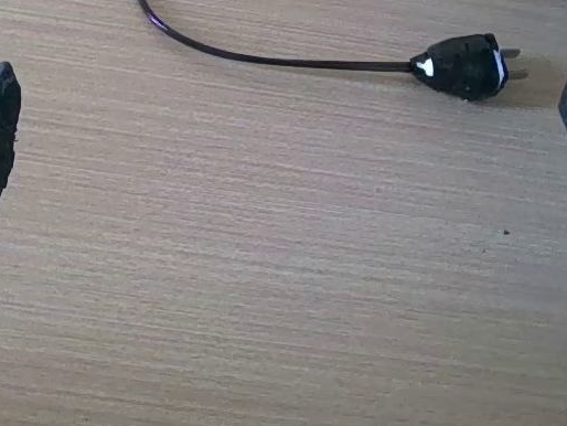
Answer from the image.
Width-wise, the plug at column 460, row 68 comes in at 3.3 cm.
Relative to the camera, the plug at column 460, row 68 sits at a depth of 36.6 cm.
